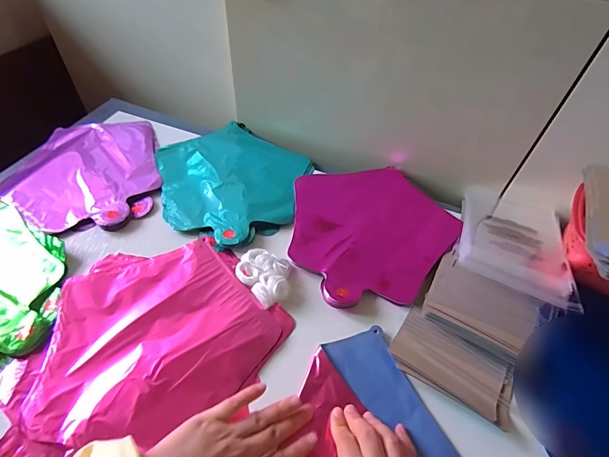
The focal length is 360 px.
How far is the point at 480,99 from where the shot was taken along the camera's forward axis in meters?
0.649

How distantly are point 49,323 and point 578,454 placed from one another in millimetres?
545

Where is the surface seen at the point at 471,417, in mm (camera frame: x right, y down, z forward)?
(164, 185, 357)

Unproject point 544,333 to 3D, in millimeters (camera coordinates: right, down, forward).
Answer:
(268, 118, 407)

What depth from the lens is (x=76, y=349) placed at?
1.228 feet

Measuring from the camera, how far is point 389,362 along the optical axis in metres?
0.384

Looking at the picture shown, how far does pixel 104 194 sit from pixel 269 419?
1.246 ft

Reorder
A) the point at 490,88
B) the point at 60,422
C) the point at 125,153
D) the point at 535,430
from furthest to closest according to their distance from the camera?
1. the point at 490,88
2. the point at 125,153
3. the point at 535,430
4. the point at 60,422

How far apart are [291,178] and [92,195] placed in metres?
0.283

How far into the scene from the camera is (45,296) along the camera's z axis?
40.9cm

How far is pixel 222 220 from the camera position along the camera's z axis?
0.492m

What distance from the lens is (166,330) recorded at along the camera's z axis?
1.285 feet

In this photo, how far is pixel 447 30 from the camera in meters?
0.656

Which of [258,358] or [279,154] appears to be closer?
[258,358]

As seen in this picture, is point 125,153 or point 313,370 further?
point 125,153

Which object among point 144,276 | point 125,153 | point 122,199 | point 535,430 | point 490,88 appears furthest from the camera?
point 490,88

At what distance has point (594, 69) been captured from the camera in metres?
0.535

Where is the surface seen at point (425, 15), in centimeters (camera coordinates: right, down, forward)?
(22.0, -38.8, 66.1)

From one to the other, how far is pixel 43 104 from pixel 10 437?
3.252 ft

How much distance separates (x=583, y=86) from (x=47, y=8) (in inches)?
39.85

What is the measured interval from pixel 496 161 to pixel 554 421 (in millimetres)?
418

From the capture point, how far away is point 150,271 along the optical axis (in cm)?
44.1

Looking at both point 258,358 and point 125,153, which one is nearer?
point 258,358
